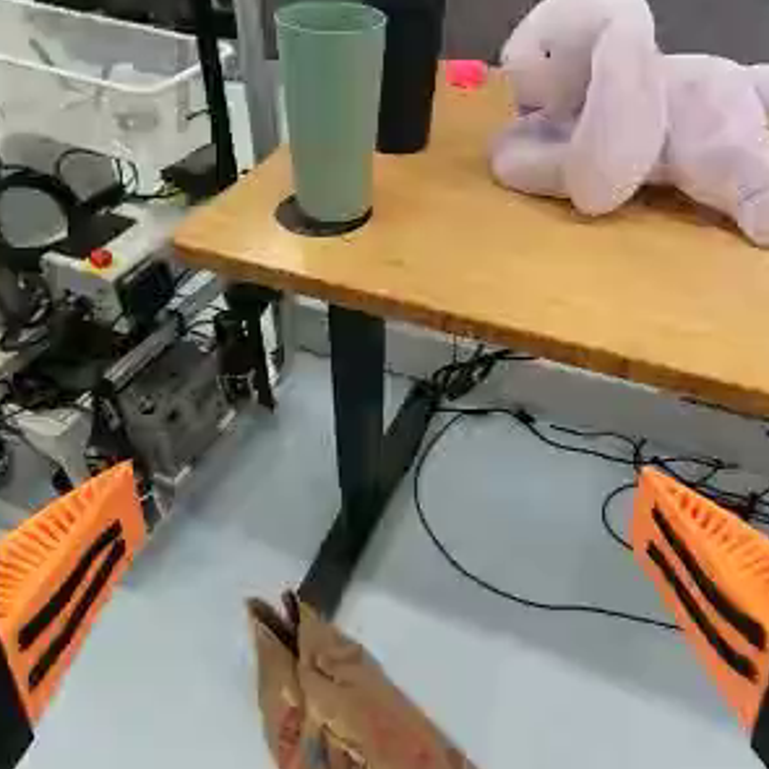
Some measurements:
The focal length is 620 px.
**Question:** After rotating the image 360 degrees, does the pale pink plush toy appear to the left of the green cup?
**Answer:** No

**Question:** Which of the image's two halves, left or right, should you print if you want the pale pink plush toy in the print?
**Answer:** Right

